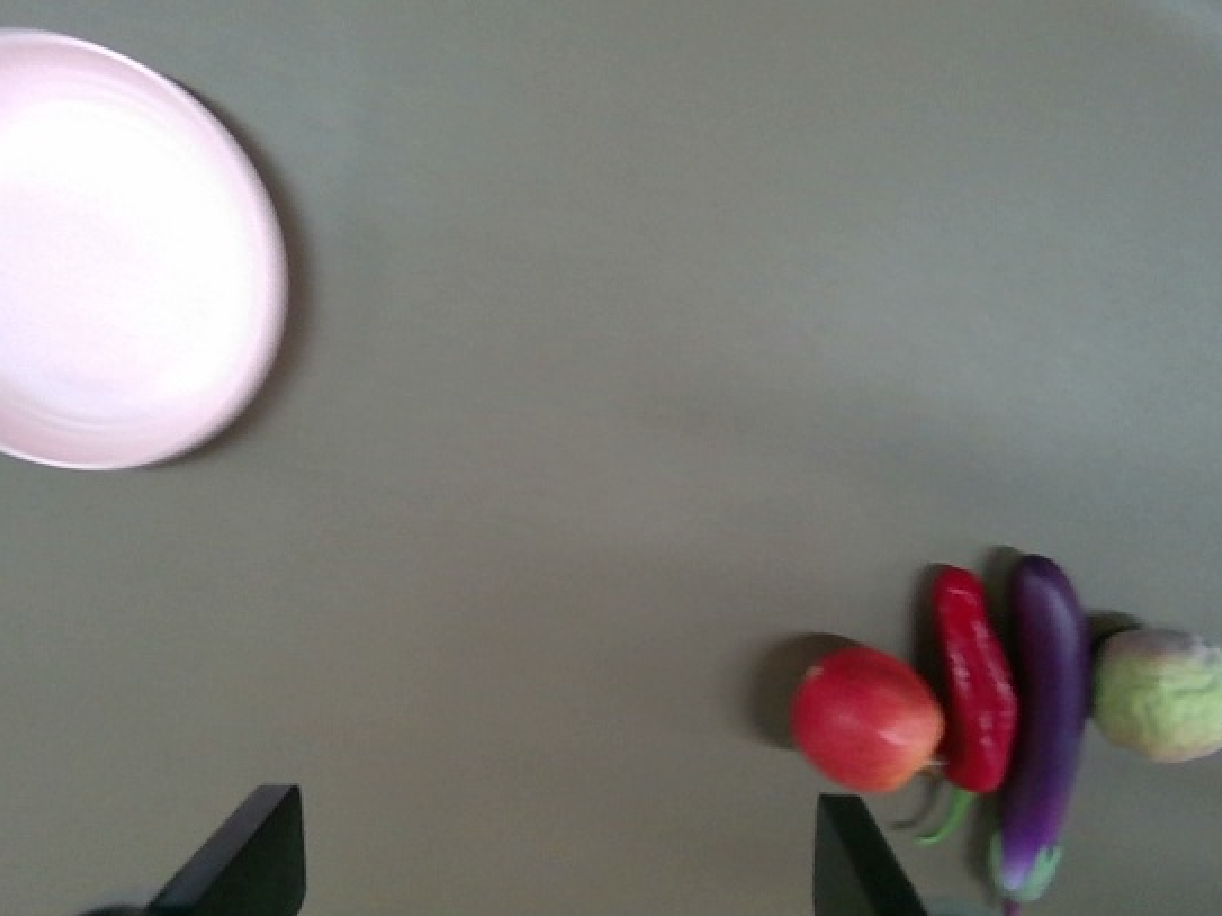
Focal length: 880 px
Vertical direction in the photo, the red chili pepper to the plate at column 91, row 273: up.
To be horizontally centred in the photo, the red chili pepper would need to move left.
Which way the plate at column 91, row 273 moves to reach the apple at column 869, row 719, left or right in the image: right.
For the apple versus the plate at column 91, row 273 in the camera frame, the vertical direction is down.
